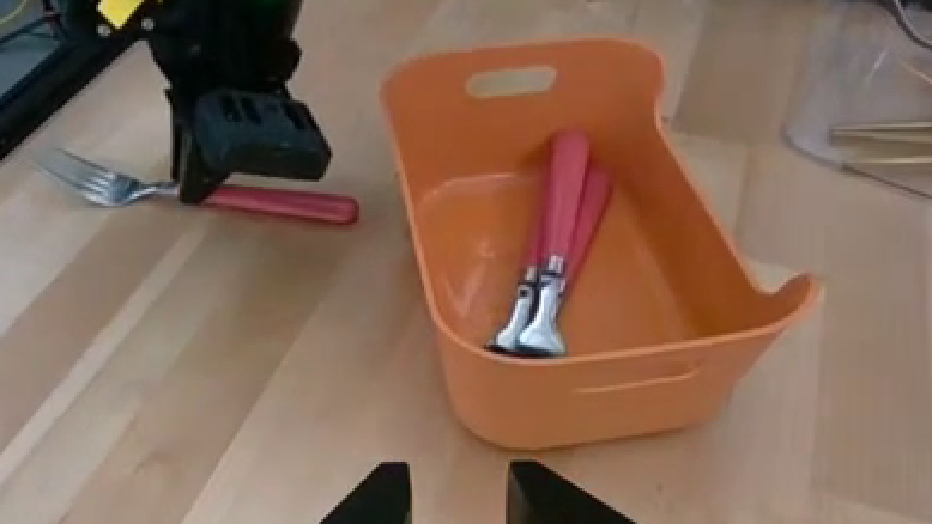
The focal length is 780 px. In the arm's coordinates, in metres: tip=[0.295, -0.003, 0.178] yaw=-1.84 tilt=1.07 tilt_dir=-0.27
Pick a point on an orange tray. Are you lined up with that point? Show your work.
Orange tray: pixel (616, 386)
Where the gripper would land, going straight down: below the image
Offset right in the image: about 0.076 m
Offset up in the image: about 0.126 m
Image right, in the arm's axes = (cos(yaw), sin(yaw)) = (cos(-1.84), sin(-1.84)) = (-0.266, -0.964)
Image up, in the arm's axes = (-sin(yaw), cos(yaw)) = (0.964, -0.266)
Move = offset right * image right + offset up * image up = 0.076 * (-0.266, -0.964) + 0.126 * (0.964, -0.266) = (0.101, -0.107) m
Target = tip + move = (0.295, -0.003) + (0.101, -0.107) = (0.396, -0.110) m
Distance to move = sqrt(0.101^2 + (-0.107)^2) = 0.147 m
Lined up (within 0.02 m)? 0.147 >= 0.02, so no
